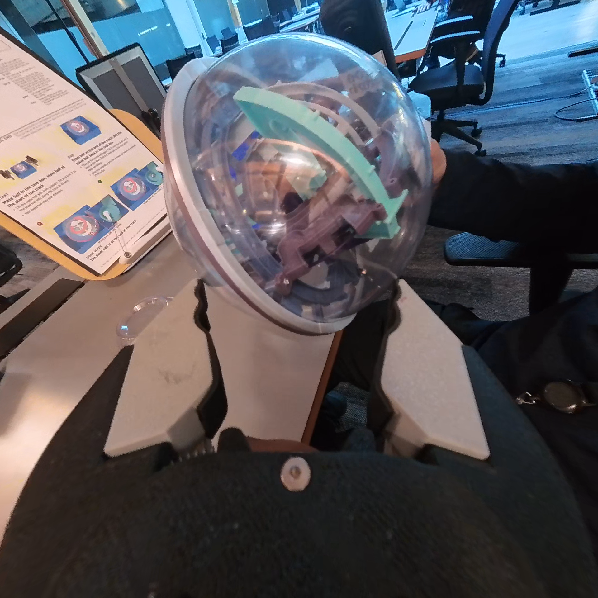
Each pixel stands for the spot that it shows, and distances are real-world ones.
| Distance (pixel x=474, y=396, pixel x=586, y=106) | 3177 mm. |
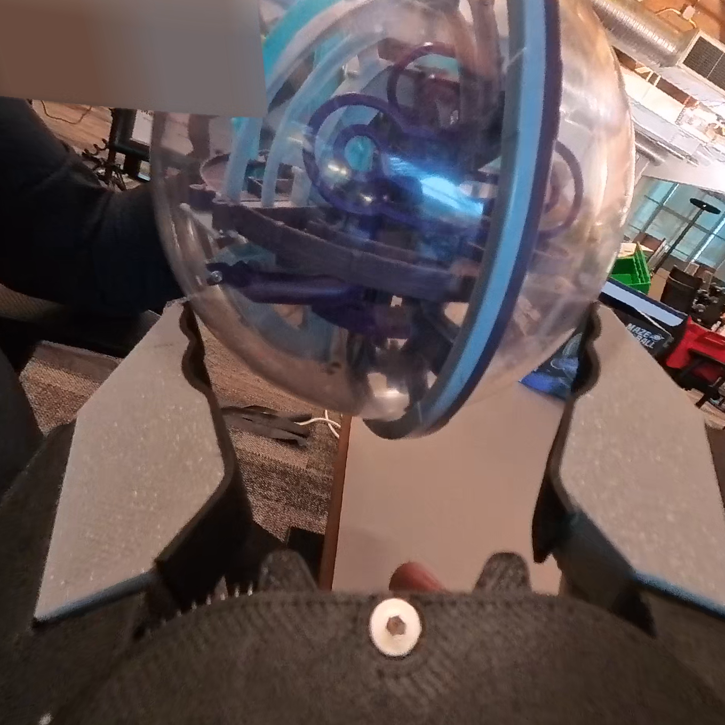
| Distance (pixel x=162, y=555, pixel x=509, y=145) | 88 mm. |
